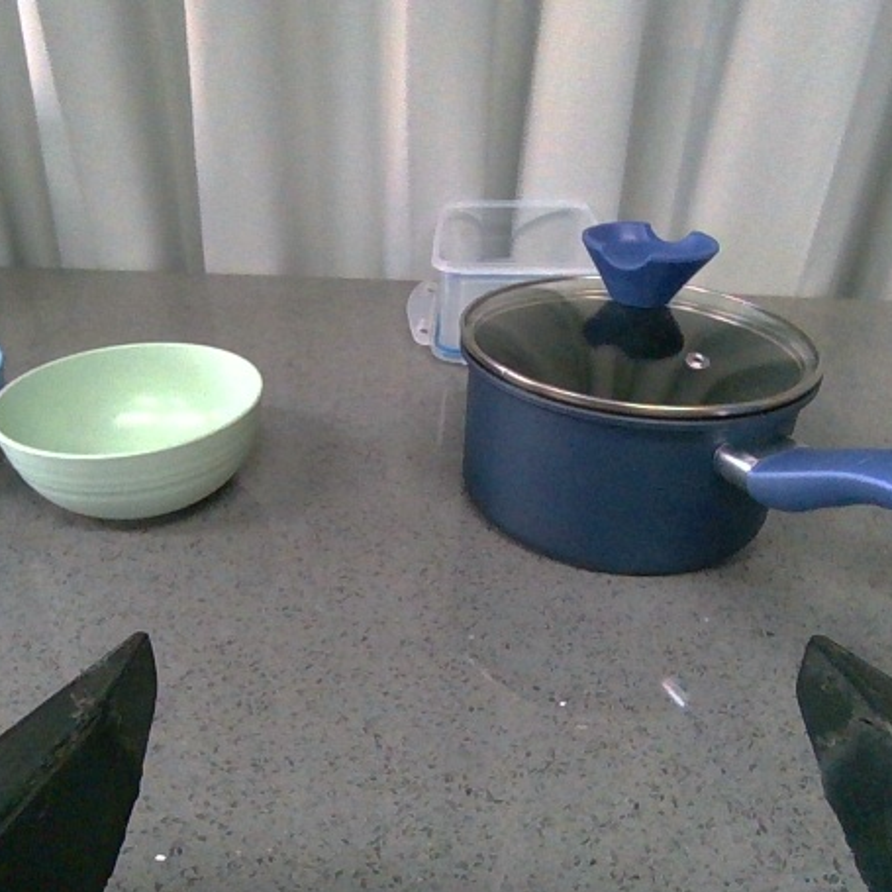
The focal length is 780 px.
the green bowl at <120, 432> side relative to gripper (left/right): left
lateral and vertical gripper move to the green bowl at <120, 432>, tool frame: left 17.2 cm; down 13.4 cm
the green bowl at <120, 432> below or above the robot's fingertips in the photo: above
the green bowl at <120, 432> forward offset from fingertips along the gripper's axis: 33.2 cm
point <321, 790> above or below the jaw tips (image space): below
